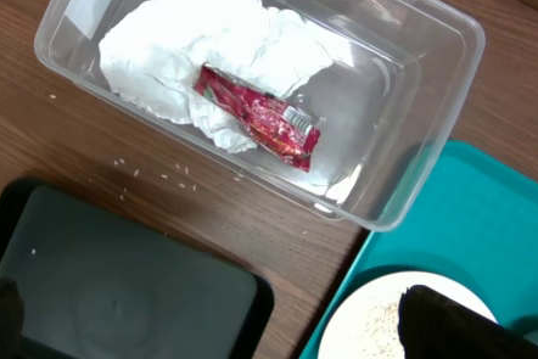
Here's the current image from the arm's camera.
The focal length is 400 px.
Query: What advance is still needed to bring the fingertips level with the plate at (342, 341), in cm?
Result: Around 20 cm forward.
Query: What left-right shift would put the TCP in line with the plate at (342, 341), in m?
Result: About 0.13 m right, I think.
